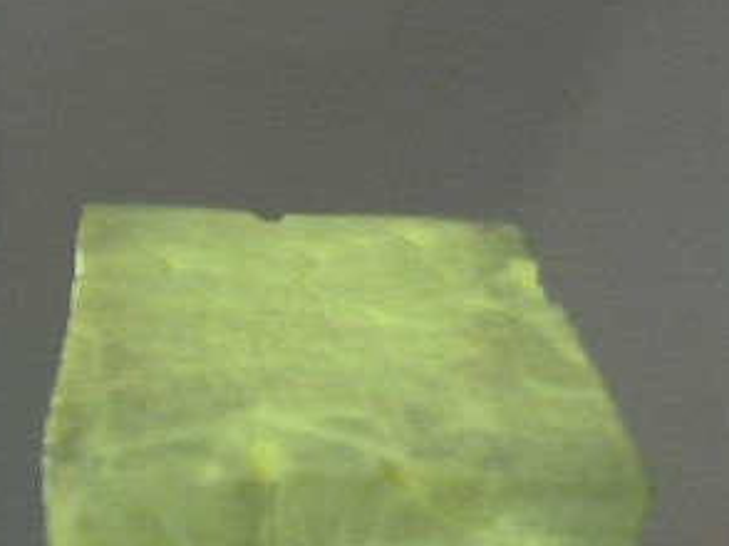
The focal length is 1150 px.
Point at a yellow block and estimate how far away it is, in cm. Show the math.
Position in the image: (345, 485)
Opposite edges: (45, 495), (645, 495)
Size in the image = 645 − 45 = 600 px
Actual size ≈ 5.7 cm
Distance = focal length × actual size ÷ size in the image = 1150 × 5.7 ÷ 600 = 10.9 cm
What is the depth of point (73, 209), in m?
0.236
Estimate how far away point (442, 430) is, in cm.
11.2
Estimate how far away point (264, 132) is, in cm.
23.4
